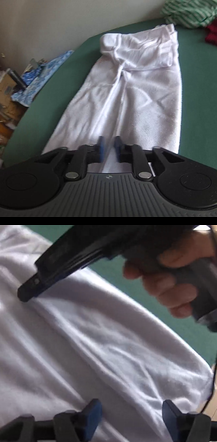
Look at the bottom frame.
**Question:** What depth would a depth sensor at the camera report for pixel x=38, y=325? No need to be exact. Don't use digits.
**Answer:** One hundred ninety millimetres

**Question:** What is the direct line distance between pixel x=10, y=410 and the white knitted garment at x=53, y=343? No need to be exact. Don't use digits.
**Answer:** Seventy-three millimetres

**Question:** Does pixel x=172, y=410 or pixel x=125, y=377 sit farther from the camera?
**Answer:** Pixel x=125, y=377

**Question:** Could you tell me how far apart pixel x=88, y=371 and pixel x=38, y=325 really are? No need to be exact. Don't use digits.
**Answer:** Sixty-eight millimetres

